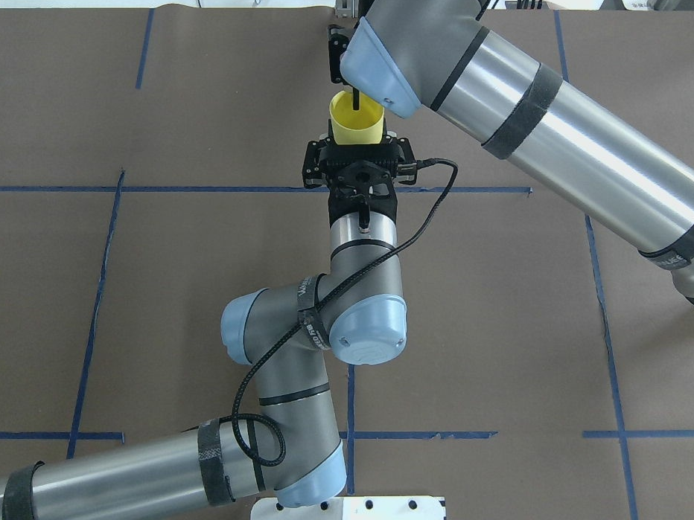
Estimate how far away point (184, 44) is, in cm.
100.3
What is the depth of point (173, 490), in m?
0.49
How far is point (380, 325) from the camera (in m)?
0.49
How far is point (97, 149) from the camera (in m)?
0.93
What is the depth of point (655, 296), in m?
0.83
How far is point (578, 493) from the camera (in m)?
0.73
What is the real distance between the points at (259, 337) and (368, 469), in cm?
32.3
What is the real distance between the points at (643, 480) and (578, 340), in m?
0.21
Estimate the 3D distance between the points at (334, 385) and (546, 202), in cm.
47.0
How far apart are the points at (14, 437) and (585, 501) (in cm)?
81.8
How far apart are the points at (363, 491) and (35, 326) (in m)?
0.56
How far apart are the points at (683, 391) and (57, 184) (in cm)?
106.9
